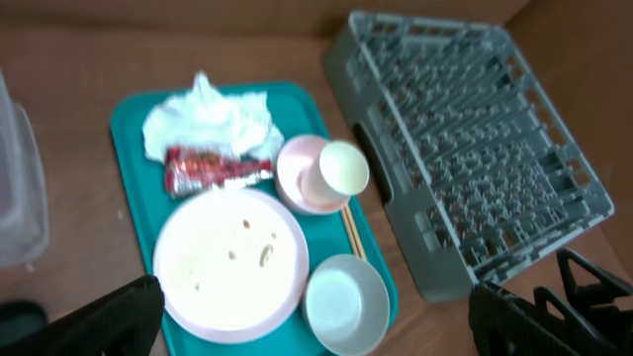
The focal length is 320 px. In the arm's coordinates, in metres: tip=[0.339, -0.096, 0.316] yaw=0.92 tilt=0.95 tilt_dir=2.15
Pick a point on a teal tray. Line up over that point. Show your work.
Teal tray: pixel (291, 340)
Going straight down, the gripper lands at: (198, 311)
Error right in the image ~ 0.116 m
Error up in the image ~ -0.032 m
Image right, in the arm's axes = (cos(yaw), sin(yaw)) = (cos(0.92), sin(0.92)) = (0.606, 0.796)
Image up, in the arm's axes = (-sin(yaw), cos(yaw)) = (-0.796, 0.606)
Move = error right * image right + error up * image up = 0.116 * (0.606, 0.796) + (-0.032) * (-0.796, 0.606) = (0.096, 0.073) m
Target = tip + move = (0.339, -0.096) + (0.096, 0.073) = (0.435, -0.023) m
Length of the move = sqrt(0.096**2 + 0.073**2) = 0.121 m
Already lined up (within 0.02 m)? 0.121 >= 0.02, so no
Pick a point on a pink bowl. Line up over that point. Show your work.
Pink bowl: pixel (302, 149)
Going straight down, the gripper lands at: (198, 311)
Error right in the image ~ 0.106 m
Error up in the image ~ 0.216 m
Image right, in the arm's axes = (cos(yaw), sin(yaw)) = (cos(0.92), sin(0.92)) = (0.606, 0.796)
Image up, in the arm's axes = (-sin(yaw), cos(yaw)) = (-0.796, 0.606)
Move = error right * image right + error up * image up = 0.106 * (0.606, 0.796) + 0.216 * (-0.796, 0.606) = (-0.108, 0.215) m
Target = tip + move = (0.339, -0.096) + (-0.108, 0.215) = (0.231, 0.119) m
Length of the move = sqrt((-0.108)**2 + 0.215**2) = 0.241 m
Already lined up (within 0.02 m)? 0.241 >= 0.02, so no
